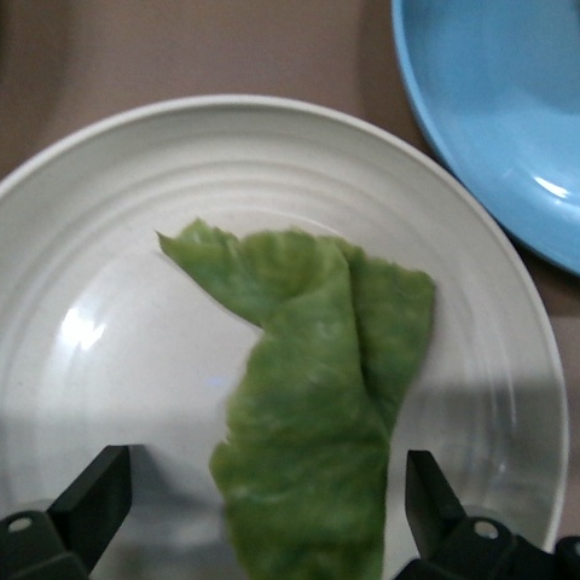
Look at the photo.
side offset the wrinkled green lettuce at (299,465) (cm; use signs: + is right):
1.1
